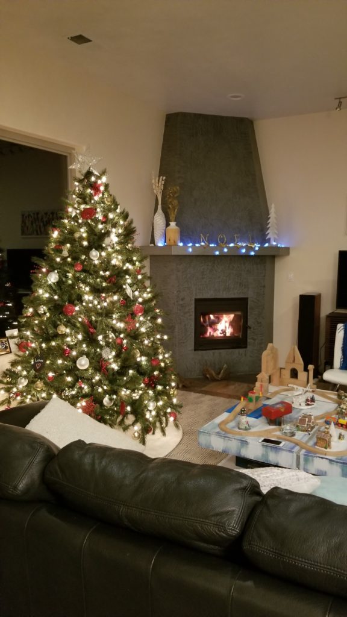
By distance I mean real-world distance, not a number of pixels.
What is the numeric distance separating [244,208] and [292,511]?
4877 mm

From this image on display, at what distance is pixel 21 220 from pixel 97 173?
932 millimetres

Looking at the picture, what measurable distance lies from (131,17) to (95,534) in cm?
320

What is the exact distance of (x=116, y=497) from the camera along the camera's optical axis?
118cm

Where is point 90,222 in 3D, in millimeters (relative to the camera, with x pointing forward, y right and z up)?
(3172, -549, 569)

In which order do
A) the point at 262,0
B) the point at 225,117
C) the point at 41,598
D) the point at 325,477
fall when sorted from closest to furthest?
1. the point at 41,598
2. the point at 325,477
3. the point at 262,0
4. the point at 225,117

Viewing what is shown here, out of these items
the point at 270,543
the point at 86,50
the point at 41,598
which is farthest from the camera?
the point at 86,50

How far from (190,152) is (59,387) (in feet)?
11.0

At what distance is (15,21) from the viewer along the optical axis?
3.32m

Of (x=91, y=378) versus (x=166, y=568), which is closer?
(x=166, y=568)

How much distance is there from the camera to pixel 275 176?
5754 mm

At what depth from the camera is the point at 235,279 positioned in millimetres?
5562

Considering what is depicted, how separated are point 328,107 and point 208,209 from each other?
65.8 inches

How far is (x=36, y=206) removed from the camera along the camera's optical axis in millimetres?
4023

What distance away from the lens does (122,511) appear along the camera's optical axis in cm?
116

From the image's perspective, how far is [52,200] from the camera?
4180 mm

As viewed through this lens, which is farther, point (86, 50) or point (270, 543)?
point (86, 50)

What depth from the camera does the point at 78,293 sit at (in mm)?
3117

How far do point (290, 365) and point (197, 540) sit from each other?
113 inches

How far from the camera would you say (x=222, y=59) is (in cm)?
388

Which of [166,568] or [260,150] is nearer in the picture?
[166,568]

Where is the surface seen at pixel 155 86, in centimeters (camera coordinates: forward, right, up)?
(455, -17, 211)

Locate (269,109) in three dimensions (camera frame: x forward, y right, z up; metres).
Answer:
(5.27, 1.06, 2.19)
